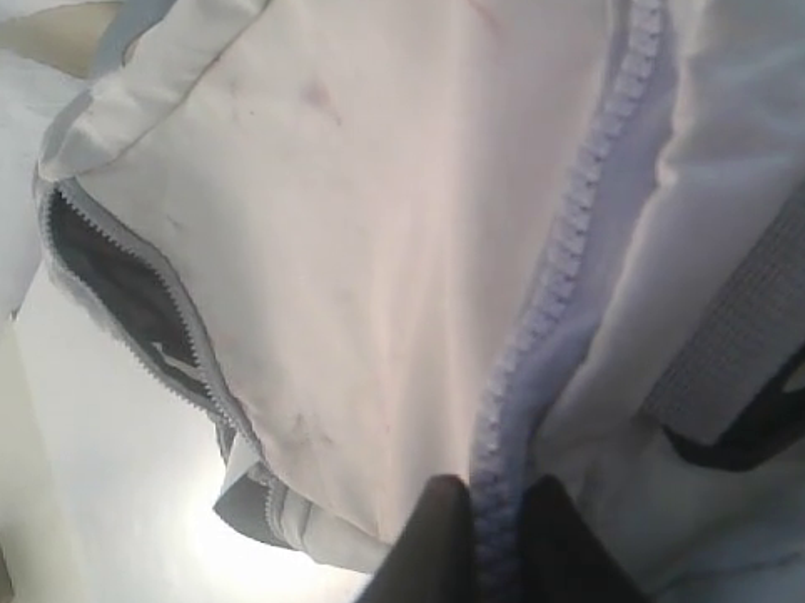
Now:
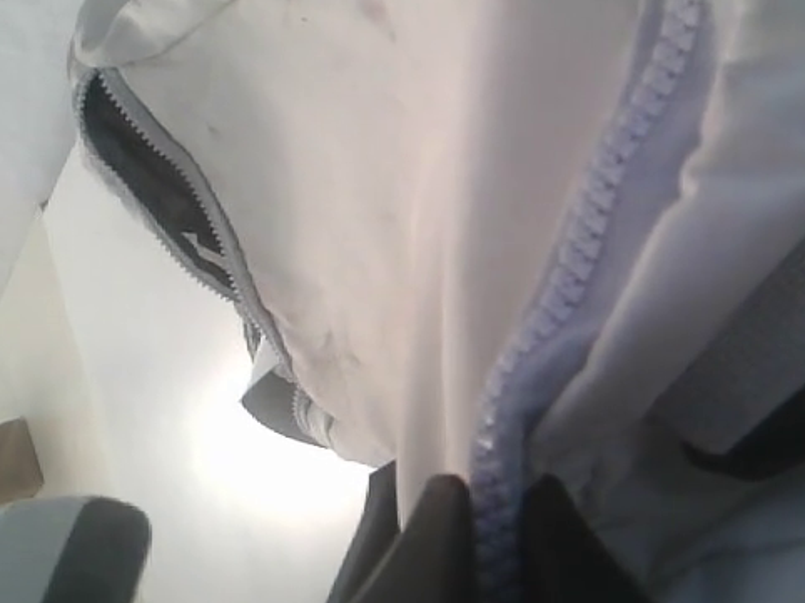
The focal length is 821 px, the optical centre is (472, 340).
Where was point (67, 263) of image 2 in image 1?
[38, 370]
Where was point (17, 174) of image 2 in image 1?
out of view
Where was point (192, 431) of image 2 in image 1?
[165, 536]
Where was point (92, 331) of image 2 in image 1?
[64, 438]
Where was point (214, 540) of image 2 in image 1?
out of view
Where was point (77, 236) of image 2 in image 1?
[48, 343]
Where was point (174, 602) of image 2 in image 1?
out of view
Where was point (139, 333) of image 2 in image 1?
[110, 438]
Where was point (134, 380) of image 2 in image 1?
[106, 485]
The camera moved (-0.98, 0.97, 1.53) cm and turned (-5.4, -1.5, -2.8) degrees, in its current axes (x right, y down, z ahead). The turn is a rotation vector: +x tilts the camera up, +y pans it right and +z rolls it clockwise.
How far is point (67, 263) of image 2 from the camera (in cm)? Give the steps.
Same point in image 1: (38, 370)
Lens distortion: small
Without the rotation = (38, 370) rotated by (5.4, 1.5, 2.8) degrees = (65, 272)
Shift in y = 272 - 263 = 9 px, too small to triangulate
Depth: about 102.7 cm
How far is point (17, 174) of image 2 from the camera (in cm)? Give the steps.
Same point in image 1: out of view, so can't triangulate
Depth: about 111.7 cm
